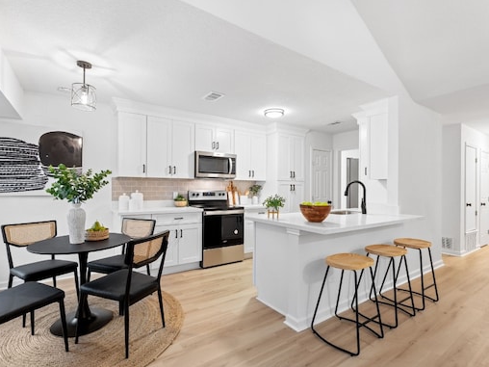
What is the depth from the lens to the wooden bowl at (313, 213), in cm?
244.7
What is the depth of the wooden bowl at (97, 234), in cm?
243.9
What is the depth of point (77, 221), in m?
2.295
